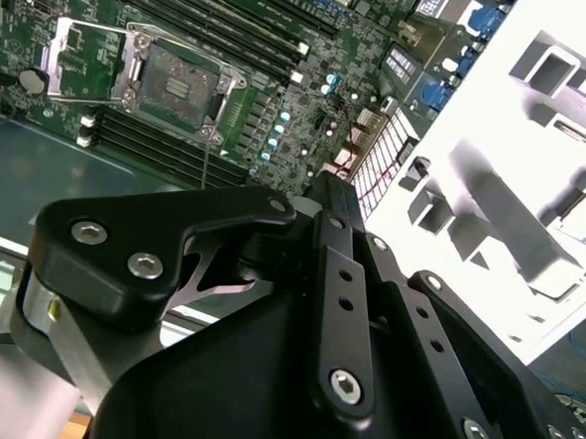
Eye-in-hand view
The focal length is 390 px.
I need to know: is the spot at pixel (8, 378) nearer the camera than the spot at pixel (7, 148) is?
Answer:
no
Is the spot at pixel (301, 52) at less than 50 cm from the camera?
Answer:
yes
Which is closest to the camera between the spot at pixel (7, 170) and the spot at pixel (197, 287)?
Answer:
the spot at pixel (197, 287)
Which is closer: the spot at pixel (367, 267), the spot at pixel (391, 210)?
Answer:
the spot at pixel (367, 267)
